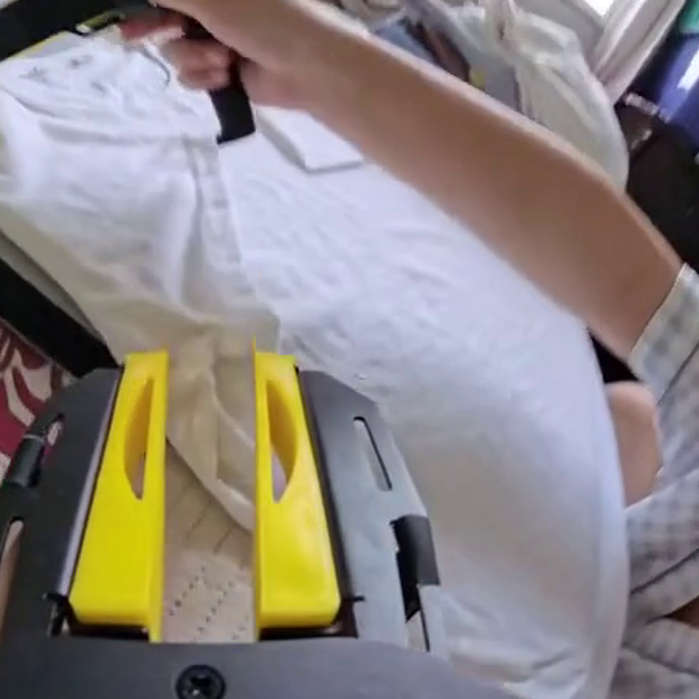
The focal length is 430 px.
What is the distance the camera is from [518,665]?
218mm

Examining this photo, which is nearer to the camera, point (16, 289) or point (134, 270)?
point (16, 289)

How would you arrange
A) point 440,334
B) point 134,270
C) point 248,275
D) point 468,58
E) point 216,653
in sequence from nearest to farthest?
point 216,653 → point 134,270 → point 248,275 → point 440,334 → point 468,58

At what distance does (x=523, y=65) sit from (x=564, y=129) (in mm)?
113

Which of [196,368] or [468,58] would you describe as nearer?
[196,368]

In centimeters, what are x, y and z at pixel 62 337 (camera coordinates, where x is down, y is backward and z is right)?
(-0.6, -17.6, -13.5)

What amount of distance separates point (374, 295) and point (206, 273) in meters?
0.124

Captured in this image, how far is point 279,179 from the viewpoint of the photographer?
1.130ft

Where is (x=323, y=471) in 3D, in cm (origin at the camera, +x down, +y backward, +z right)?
(2.5, -8.7, -0.5)

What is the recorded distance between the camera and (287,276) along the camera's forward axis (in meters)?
0.281

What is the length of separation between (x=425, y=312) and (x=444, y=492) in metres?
0.140

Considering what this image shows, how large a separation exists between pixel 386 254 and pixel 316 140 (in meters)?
0.161

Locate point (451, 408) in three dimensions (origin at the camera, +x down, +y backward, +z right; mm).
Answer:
(39, -294, 70)

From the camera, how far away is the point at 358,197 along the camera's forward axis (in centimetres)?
39.4

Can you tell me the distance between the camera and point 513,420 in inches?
12.95

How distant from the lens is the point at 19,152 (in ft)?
0.696

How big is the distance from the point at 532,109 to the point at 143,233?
0.613m

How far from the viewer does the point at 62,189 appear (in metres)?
0.219

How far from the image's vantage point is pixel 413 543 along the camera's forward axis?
0.256 feet

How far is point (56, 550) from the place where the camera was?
0.056 meters

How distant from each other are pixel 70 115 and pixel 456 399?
0.359 m

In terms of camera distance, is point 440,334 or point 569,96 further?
point 569,96

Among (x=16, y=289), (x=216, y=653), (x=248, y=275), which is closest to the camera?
(x=216, y=653)
